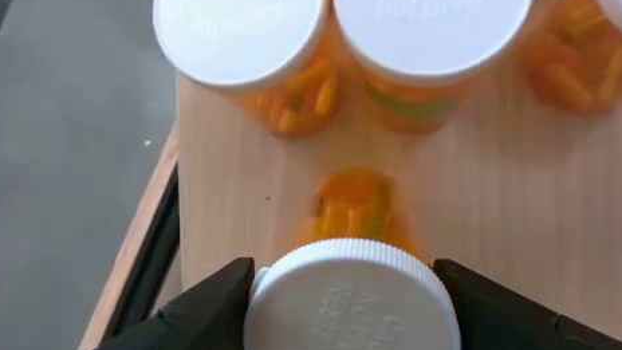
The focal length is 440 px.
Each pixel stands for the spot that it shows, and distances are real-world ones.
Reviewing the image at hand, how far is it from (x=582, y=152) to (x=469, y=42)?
79 millimetres

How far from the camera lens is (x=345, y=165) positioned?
15.8cm

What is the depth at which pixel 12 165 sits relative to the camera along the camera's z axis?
1220mm

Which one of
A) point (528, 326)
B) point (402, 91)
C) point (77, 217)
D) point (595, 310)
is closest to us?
point (528, 326)

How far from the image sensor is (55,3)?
1.261m

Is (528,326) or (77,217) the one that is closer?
(528,326)

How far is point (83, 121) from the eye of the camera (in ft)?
3.883

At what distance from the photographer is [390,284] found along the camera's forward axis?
0.266ft

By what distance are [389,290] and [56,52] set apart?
55.93 inches

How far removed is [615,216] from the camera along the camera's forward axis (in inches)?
5.55

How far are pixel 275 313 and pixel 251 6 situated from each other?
0.233 feet

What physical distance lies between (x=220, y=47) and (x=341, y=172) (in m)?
0.068

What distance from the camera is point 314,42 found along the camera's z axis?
10.5 cm

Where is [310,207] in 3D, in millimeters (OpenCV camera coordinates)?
(0, 12, 158)

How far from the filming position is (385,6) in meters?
0.100

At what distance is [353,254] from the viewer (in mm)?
82

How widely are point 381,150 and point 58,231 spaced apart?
4.051ft

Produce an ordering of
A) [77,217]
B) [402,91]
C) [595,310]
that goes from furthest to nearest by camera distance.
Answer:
[77,217] → [595,310] → [402,91]

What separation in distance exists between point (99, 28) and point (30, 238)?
60.8cm

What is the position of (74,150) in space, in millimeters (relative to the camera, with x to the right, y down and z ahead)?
(-642, -65, 1178)

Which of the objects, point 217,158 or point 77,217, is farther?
point 77,217

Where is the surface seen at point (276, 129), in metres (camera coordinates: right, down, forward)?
(-0.012, -0.016, 0.156)
